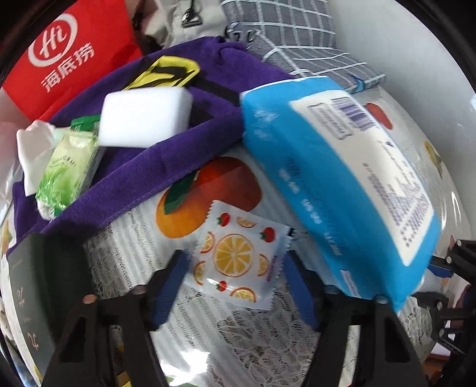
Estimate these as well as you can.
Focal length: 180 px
For a 100 millimeters opening, is the fruit-print packet narrow enough? (Y/N)
Answer:
Y
What's the depth of the fruit-print packet in this frame? Give it in millimeters.
Answer:
121
depth of the purple cloth
Give it in millimeters.
Answer:
106
